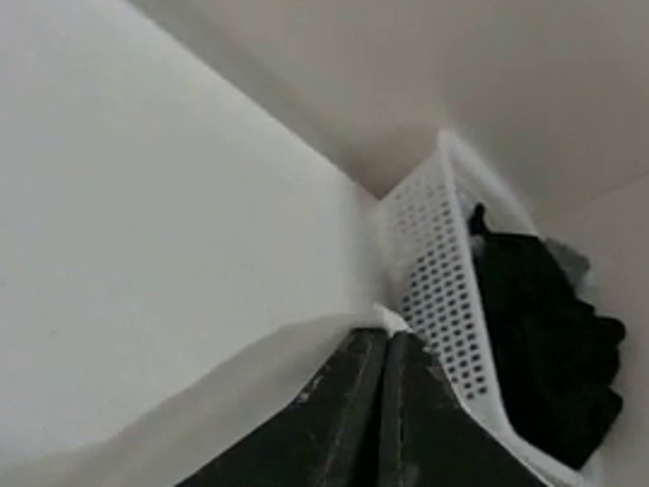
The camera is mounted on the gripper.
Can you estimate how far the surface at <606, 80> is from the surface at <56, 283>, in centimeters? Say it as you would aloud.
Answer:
Fifty-eight centimetres
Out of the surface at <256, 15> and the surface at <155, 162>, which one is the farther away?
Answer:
The surface at <256, 15>
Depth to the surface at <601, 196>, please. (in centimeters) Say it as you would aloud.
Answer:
One hundred nine centimetres
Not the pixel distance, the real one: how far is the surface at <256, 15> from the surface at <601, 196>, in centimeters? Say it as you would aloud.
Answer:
Forty-nine centimetres
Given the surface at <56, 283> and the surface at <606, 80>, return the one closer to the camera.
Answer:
The surface at <56, 283>
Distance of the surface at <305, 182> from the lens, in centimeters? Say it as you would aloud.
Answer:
Eighty-nine centimetres
